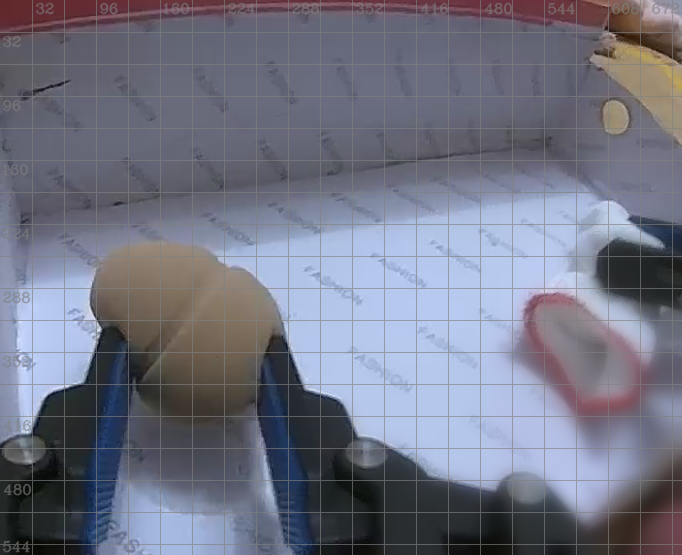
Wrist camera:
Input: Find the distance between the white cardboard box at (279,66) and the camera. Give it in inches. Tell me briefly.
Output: About 7.1 inches.
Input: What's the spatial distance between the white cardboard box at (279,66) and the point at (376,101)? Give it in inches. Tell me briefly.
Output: I'd say 1.9 inches.
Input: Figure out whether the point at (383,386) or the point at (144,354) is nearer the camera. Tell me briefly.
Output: The point at (144,354) is nearer.
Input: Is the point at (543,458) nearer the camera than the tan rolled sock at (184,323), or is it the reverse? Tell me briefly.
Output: The tan rolled sock at (184,323) is closest.
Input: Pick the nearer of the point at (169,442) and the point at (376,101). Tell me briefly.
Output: The point at (169,442) sits closer.
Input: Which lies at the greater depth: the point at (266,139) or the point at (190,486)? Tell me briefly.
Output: My answer is the point at (266,139).
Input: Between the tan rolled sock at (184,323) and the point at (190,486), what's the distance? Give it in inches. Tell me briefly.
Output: Best guess: 1.9 inches.
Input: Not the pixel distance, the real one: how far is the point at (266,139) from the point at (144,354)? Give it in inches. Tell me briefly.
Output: Looks like 4.6 inches.
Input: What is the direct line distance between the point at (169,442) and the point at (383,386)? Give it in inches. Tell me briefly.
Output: 2.5 inches or so.
